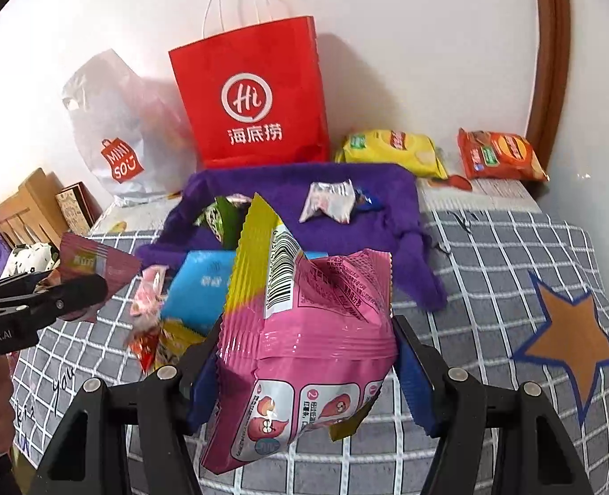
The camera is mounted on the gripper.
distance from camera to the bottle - Not in view.
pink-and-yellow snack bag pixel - (x=307, y=329)
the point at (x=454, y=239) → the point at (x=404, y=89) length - 31.1 centimetres.
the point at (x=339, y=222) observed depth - 35.4 centimetres.
